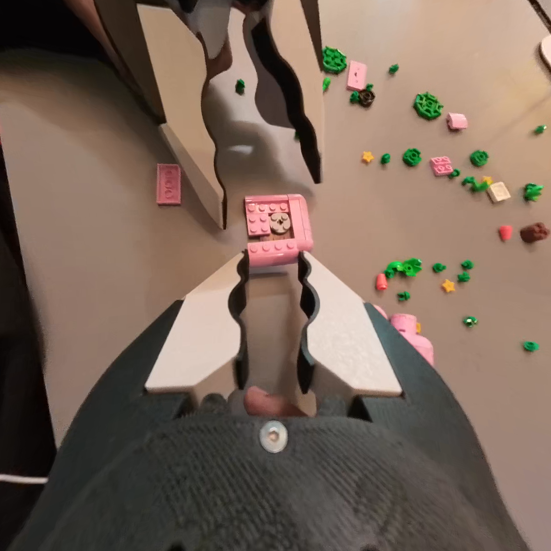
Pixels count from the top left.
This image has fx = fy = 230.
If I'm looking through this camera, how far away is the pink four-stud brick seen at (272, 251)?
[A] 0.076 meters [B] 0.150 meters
[B] 0.150 meters
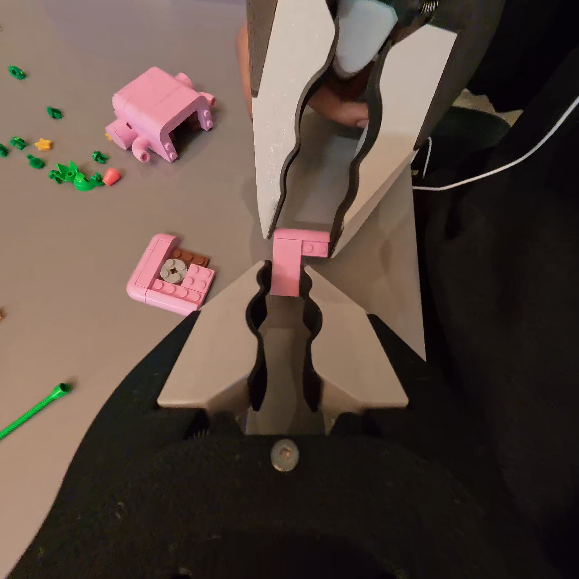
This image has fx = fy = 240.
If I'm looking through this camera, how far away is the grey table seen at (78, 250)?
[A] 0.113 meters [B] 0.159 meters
[B] 0.159 meters
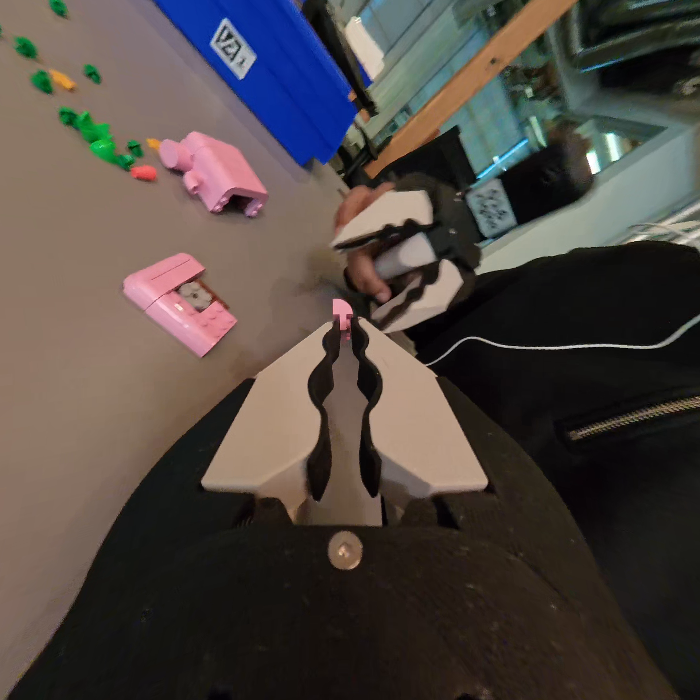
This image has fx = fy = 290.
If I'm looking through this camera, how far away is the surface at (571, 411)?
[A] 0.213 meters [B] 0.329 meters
[A] 0.213 meters
